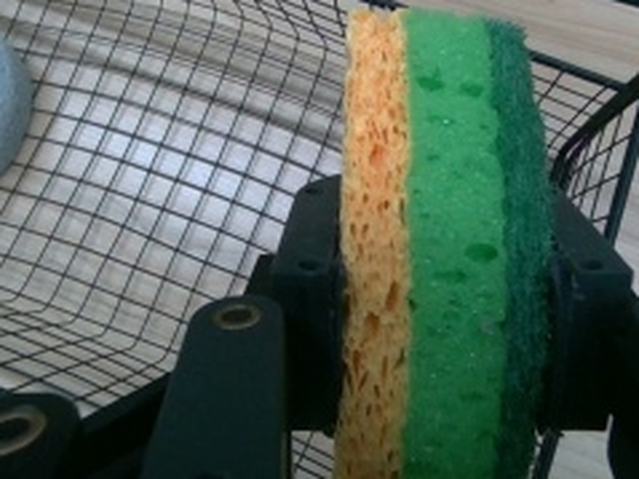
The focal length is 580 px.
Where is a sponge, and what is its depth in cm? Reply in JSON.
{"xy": [445, 185], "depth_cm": 7.7}
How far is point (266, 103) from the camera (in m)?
0.251
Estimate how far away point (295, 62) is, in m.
0.255
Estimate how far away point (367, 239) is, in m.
0.079
